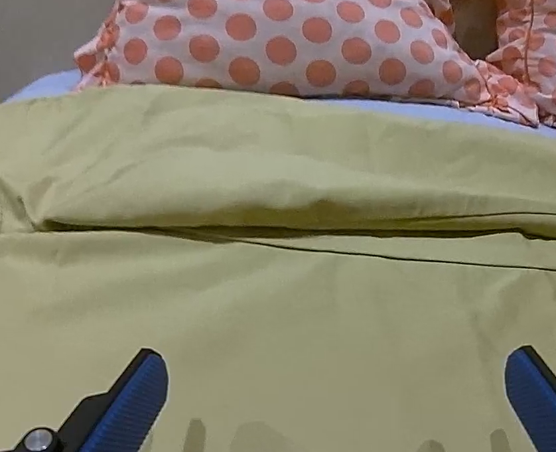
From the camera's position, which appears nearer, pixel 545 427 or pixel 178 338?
pixel 545 427

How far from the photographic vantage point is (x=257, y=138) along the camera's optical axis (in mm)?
294

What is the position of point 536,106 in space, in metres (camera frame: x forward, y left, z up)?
(0.398, -0.300, 0.147)

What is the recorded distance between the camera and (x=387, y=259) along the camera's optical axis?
201 mm

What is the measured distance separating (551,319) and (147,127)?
0.989ft

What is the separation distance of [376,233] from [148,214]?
12.1cm

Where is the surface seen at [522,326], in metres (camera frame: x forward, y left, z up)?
(0.162, -0.113, -0.047)

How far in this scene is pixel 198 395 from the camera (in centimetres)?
14.3

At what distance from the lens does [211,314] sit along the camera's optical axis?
174mm

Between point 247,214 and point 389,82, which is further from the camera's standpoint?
point 389,82

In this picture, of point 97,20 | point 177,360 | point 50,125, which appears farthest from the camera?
point 97,20

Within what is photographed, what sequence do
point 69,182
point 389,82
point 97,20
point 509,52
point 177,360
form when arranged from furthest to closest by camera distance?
1. point 97,20
2. point 509,52
3. point 389,82
4. point 69,182
5. point 177,360

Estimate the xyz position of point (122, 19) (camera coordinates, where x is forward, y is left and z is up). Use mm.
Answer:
(367, 169, 214)

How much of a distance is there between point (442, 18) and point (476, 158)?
1.014 ft

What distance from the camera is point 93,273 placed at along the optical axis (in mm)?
183

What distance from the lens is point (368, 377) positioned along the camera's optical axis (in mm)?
149

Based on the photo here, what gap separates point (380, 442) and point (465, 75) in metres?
0.41

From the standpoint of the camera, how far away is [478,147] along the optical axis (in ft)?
0.91

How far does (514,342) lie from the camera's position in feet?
0.51

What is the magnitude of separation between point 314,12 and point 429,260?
0.28 meters

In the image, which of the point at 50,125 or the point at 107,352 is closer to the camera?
the point at 107,352

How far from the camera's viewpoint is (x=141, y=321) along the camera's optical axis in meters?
0.17

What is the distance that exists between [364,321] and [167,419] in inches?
3.59
